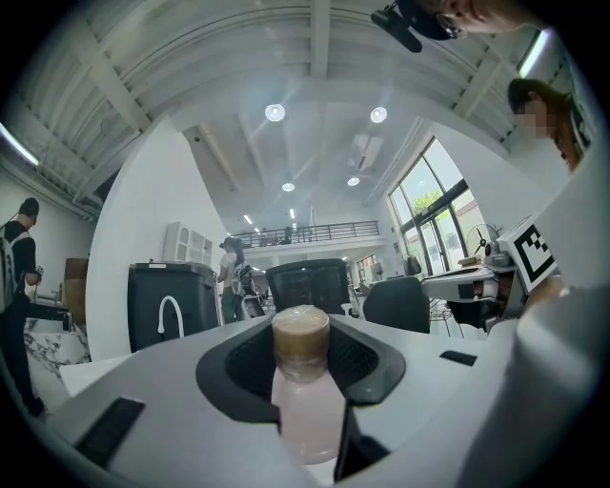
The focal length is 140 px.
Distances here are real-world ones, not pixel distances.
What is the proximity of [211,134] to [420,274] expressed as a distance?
894.8cm

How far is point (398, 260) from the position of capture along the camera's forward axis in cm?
570.9

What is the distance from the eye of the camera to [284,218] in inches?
307.35

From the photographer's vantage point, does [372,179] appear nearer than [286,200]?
Yes

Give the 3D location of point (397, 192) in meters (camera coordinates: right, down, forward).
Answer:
(4.206, -2.335, 5.585)

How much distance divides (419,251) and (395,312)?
5550 mm

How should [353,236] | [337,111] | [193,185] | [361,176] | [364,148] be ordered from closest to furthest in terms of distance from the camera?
[193,185] → [337,111] → [364,148] → [361,176] → [353,236]

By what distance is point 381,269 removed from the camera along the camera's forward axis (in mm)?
6325

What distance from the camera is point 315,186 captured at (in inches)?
256.27

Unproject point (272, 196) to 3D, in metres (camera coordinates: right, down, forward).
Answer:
(-1.596, -2.414, 7.052)

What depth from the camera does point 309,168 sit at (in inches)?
224.01

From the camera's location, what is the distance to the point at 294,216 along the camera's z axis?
7772mm

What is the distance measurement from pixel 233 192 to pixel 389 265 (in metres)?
8.376

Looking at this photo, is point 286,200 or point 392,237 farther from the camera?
point 286,200

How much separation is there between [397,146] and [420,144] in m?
0.810

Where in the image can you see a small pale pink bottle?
[302, 409]

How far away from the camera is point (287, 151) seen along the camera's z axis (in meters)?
4.931

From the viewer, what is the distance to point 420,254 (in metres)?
4.615
